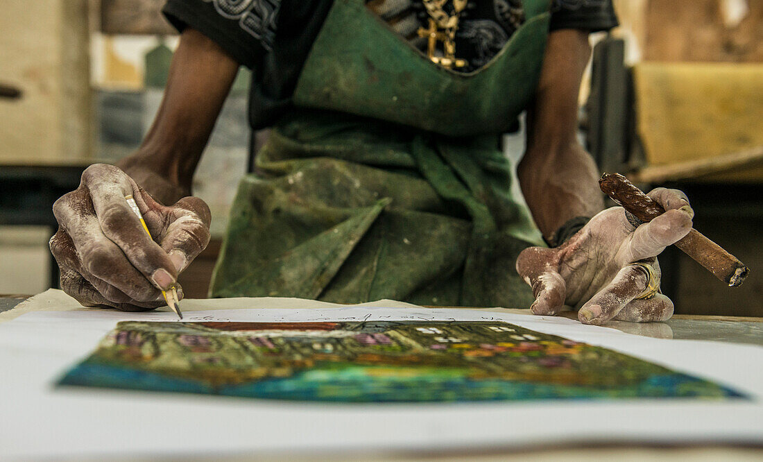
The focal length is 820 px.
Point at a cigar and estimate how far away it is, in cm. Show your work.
Position in the image: (687, 243)
Opposite edges: (602, 176), (744, 279)
Span in pixels = sqrt((744 - 602)^2 + (279 - 176)^2) = 175 px
Physical span: about 12.1 cm
Depth = focal length * physical span / span in pixels = 820 * 12.1 / 175 = 56.7 cm
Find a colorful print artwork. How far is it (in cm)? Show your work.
Position in the image: (375, 363)
Opposite edges: (69, 372), (737, 395)
Span in pixels = sqrt((737 - 69)^2 + (395 - 372)^2) = 668 px
Physical span: about 34.2 cm
Depth = focal length * physical span / span in pixels = 820 * 34.2 / 668 = 42.0 cm
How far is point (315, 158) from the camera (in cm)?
86.4
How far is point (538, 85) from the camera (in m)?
0.932
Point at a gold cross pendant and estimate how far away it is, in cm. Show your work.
Position in the image: (447, 46)
Opposite edges: (429, 20), (457, 67)
Span in pixels = sqrt((457 - 429)^2 + (67 - 20)^2) = 55 px
Physical span: about 5.8 cm
Depth = focal length * physical span / span in pixels = 820 * 5.8 / 55 = 86.5 cm
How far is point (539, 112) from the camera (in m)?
0.931
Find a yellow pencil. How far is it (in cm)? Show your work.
Position in the image: (172, 291)
Opposite edges: (130, 195), (181, 318)
Span in pixels = sqrt((181 - 130)^2 + (318 - 195)^2) = 133 px
Physical span: about 9.2 cm
Depth = focal length * physical span / span in pixels = 820 * 9.2 / 133 = 56.7 cm
